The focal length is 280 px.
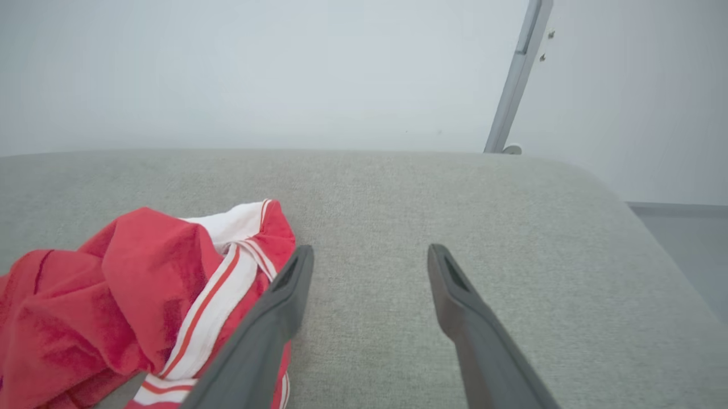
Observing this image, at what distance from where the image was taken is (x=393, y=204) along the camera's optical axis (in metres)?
0.318

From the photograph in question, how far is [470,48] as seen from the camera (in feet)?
1.528

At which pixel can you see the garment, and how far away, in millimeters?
[114, 295], 154 millimeters

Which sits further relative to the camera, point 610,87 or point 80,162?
point 610,87

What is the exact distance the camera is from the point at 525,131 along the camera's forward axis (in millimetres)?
634

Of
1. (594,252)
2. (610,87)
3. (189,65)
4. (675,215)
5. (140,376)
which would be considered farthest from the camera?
(675,215)

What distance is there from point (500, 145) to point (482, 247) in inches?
19.00

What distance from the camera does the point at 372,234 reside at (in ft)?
0.929

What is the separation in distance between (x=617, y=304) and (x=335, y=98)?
1.661ft

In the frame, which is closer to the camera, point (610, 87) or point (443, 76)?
point (443, 76)

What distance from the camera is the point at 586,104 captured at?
23.06 inches

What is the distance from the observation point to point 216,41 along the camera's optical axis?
46.5 cm

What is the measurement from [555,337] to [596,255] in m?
0.119

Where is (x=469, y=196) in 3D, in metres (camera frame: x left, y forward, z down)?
(-0.124, 0.333, -0.035)

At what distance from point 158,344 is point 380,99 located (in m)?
0.502

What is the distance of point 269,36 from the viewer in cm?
45.9

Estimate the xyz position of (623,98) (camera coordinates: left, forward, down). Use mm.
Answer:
(-549, 572, -271)

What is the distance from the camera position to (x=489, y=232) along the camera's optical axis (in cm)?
29.2
